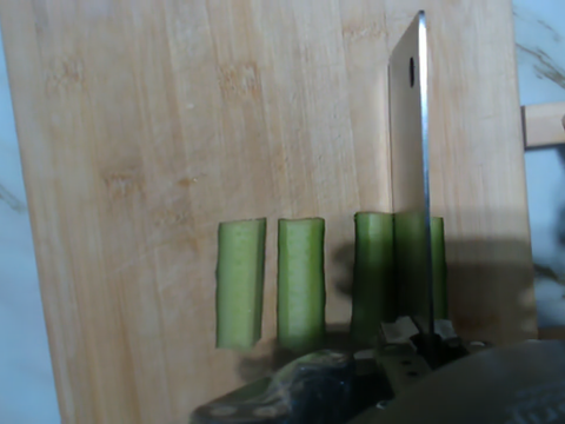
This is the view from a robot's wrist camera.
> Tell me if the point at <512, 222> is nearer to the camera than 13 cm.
no
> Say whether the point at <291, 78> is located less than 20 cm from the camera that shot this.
no
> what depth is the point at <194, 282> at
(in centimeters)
26.0 cm
